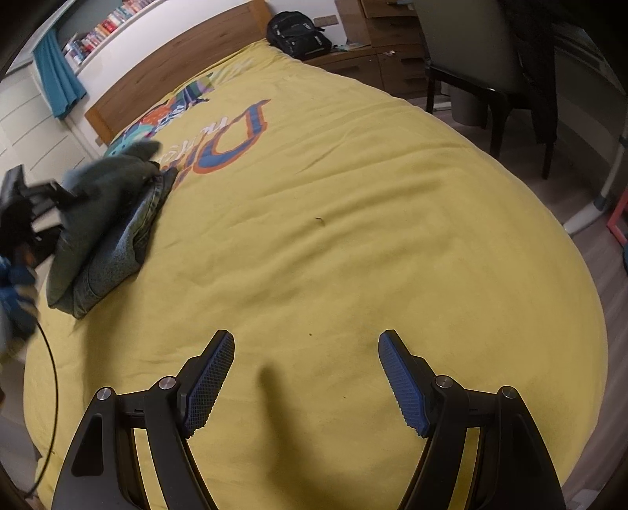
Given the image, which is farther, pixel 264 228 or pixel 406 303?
pixel 264 228

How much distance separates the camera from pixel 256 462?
0.352 ft

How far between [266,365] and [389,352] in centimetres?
7.7

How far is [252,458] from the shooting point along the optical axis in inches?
4.30

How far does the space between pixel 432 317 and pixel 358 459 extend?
88mm

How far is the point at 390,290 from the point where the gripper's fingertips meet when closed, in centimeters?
5.3

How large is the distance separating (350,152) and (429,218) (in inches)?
4.50

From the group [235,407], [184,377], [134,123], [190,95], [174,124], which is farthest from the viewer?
[134,123]

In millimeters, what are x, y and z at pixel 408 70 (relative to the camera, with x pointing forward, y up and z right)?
(1067, 1250, 618)

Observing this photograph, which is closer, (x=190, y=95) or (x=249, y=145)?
(x=249, y=145)

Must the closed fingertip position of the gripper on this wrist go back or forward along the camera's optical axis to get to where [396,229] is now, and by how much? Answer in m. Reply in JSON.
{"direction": "forward", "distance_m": 0.032}

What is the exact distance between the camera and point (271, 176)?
23.9 centimetres

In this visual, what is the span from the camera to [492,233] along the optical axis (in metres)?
0.135

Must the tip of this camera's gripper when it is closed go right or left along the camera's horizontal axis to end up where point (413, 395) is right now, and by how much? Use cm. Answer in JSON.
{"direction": "right", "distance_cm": 3.5}

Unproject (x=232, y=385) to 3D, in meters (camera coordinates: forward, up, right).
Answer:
(0.139, -0.077, -0.051)

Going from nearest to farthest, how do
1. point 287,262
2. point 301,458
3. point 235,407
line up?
1. point 301,458
2. point 235,407
3. point 287,262

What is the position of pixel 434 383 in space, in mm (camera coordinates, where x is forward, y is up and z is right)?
(71, -42, 44)

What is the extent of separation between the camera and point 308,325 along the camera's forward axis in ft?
0.476

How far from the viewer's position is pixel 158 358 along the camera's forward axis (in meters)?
0.167

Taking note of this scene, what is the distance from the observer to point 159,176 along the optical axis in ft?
1.067

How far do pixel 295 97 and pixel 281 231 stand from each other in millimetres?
359

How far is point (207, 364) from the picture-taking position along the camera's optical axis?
0.086m

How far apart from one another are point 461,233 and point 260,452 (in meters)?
0.191

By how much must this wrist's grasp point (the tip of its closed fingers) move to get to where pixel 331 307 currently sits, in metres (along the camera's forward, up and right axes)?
(0.018, 0.012, 0.011)

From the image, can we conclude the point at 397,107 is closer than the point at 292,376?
No

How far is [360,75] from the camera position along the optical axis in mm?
1110

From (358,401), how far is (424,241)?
108 mm
